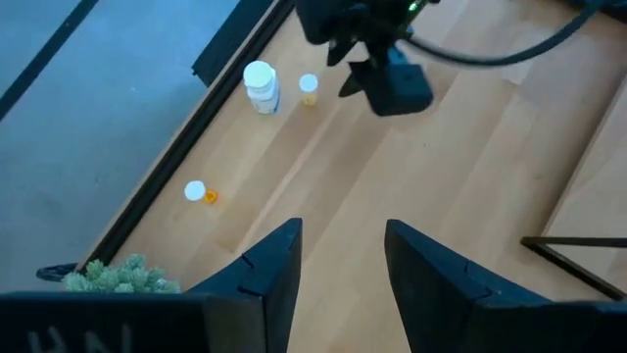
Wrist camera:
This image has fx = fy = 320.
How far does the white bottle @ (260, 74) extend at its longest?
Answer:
around 80mm
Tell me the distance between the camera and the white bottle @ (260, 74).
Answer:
around 423mm
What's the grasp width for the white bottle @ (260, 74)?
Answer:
around 45mm
